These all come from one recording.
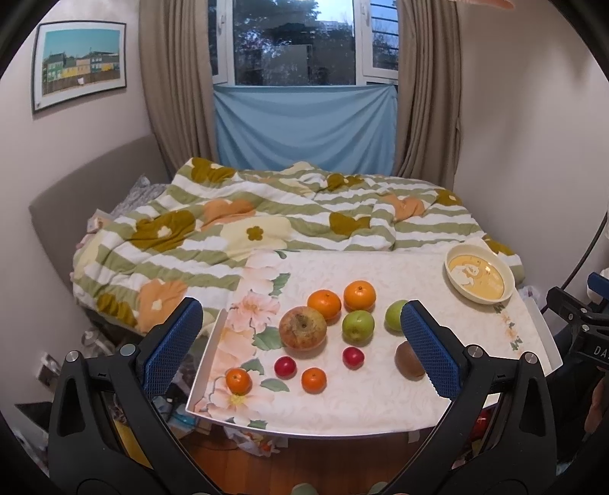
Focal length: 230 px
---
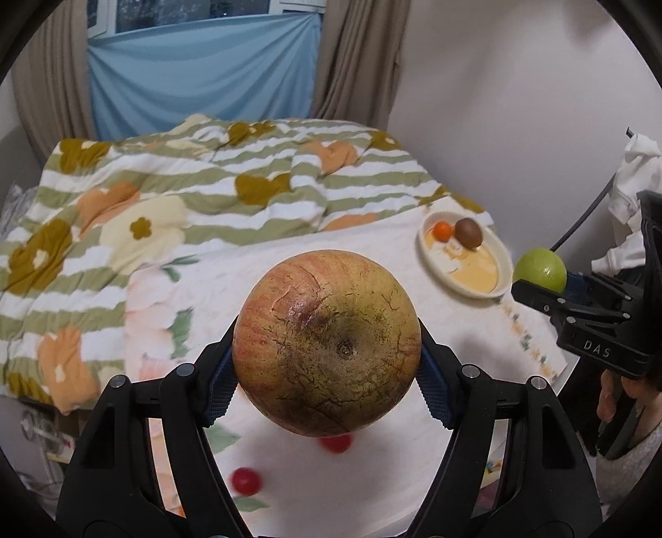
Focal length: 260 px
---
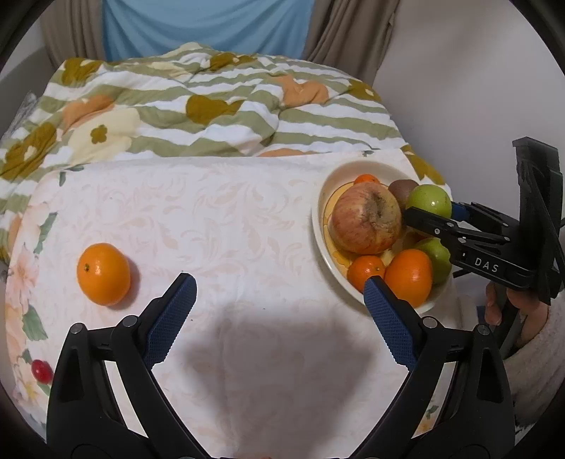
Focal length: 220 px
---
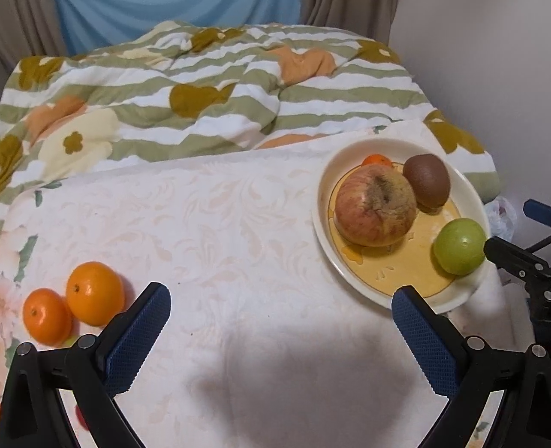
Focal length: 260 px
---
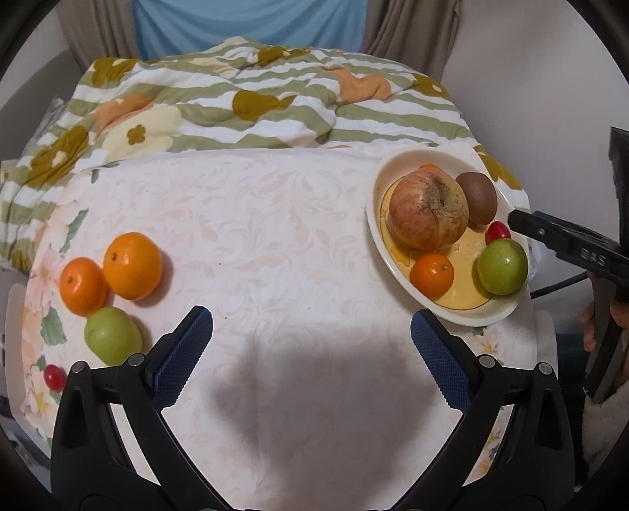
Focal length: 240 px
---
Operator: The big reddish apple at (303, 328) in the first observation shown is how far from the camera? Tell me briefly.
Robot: Roughly 32.7 centimeters.
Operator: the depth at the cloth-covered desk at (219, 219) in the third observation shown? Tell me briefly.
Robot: 22.3 centimeters or so.
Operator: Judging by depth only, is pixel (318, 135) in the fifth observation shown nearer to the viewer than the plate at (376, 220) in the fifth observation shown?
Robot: No.
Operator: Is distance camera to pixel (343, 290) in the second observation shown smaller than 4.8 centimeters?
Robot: No.
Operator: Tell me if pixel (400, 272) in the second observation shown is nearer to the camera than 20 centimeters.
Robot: No.
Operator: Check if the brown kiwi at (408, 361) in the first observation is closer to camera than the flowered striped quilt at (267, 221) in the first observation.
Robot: Yes.
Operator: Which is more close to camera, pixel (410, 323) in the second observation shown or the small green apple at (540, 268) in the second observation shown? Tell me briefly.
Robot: Pixel (410, 323) in the second observation shown, it seems.
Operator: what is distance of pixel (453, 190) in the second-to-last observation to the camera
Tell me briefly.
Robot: Close to 25.8 centimeters.
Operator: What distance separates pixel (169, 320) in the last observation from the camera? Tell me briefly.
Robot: Maybe 17.1 centimeters.
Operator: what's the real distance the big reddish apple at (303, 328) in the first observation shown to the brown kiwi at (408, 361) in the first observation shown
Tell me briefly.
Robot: My estimate is 16.8 centimeters.
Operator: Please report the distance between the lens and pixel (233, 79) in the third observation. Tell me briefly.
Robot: Estimated at 72.1 centimeters.
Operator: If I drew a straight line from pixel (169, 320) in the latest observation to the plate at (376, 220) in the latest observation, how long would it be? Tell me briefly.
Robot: About 19.4 centimeters.
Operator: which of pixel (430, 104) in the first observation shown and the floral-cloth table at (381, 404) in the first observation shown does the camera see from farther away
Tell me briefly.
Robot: I think pixel (430, 104) in the first observation shown.
